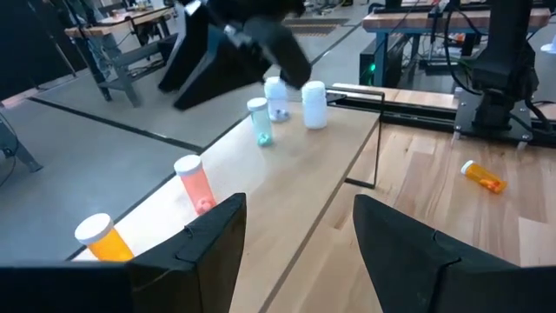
Q: Any idea how wide the white bottle at (314, 91) is? I need it in cm. Reply in plain English.
A: From the image, the width of the white bottle at (314, 91) is estimated at 3.2 cm.
Q: Say how far the orange bottle at (473, 170) is from the white bottle at (314, 91). I need it in cm. Reply in plain English.
A: The vector from the orange bottle at (473, 170) to the white bottle at (314, 91) has a length of 31.8 cm.
Q: Work out how long the white bottle at (314, 91) is. I need it in cm. Reply in plain English.
A: At full length, the white bottle at (314, 91) measures close to 6.7 cm.
Q: The ribbed white cap at (95, 227) vs the white bottle at (314, 91), which is nearer the lens? Reply in plain English.
A: Comparing the ribbed white cap at (95, 227) with the white bottle at (314, 91), the nearer to the camera is the ribbed white cap.
Q: Depth estimate for the pink medicine bottle at (188, 165), please. I need it in cm. Reply in plain English.
A: The photo places the pink medicine bottle at (188, 165) at a depth of 27.7 cm.
